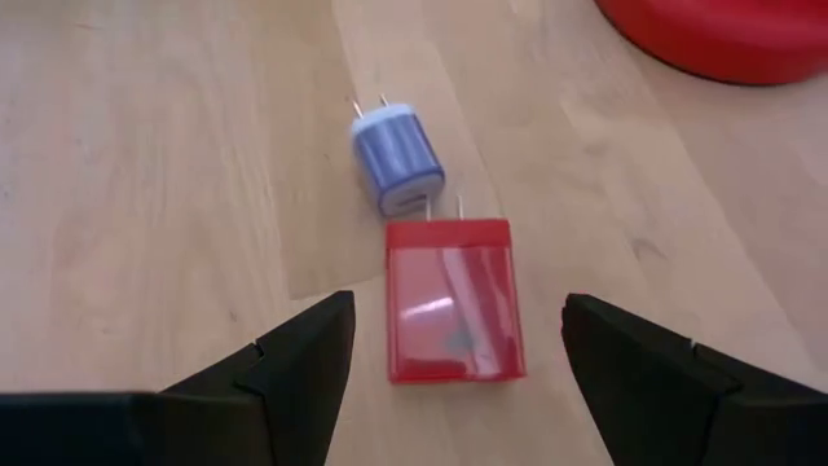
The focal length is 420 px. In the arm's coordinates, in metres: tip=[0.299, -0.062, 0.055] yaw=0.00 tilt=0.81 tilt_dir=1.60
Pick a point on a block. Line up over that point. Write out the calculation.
Block: pixel (454, 315)
Spot straight below the gripper: (452, 328)
Gap right in the picture ≈ 0.001 m
Gap up in the picture ≈ 0.005 m
Picture right, in the arm's axes = (cos(yaw), sin(yaw)) = (cos(0.00), sin(0.00)) = (1.000, 0.000)
Picture up, in the arm's axes = (-sin(yaw), cos(yaw)) = (0.000, 1.000)
Move = gap right × picture right + gap up × picture up = 0.001 × (1.000, 0.000) + 0.005 × (0.000, 1.000) = (0.001, 0.005) m
Goal = tip + move = (0.299, -0.062) + (0.001, 0.005) = (0.300, -0.057) m
Distance to move = √(0.001² + 0.005²) = 0.005 m
Already lined up (within 0.02 m)? 0.005 < 0.02, so yes
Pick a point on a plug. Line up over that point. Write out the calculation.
Plug: pixel (397, 161)
Spot straight below the gripper: (452, 328)
Gap right in the picture ≈ -0.018 m
Gap up in the picture ≈ 0.062 m
Picture right, in the arm's axes = (cos(yaw), sin(yaw)) = (cos(0.00), sin(0.00)) = (1.000, 0.000)
Picture up, in the arm's axes = (-sin(yaw), cos(yaw)) = (0.000, 1.000)
Move = gap right × picture right + gap up × picture up = -0.018 × (1.000, 0.000) + 0.062 × (0.000, 1.000) = (-0.018, 0.062) m
Goal = tip + move = (0.299, -0.062) + (-0.018, 0.062) = (0.281, 0.000) m
Distance to move = √((-0.018)² + 0.062²) = 0.065 m
Already lined up (within 0.02 m)? 0.065 ≥ 0.02, so no
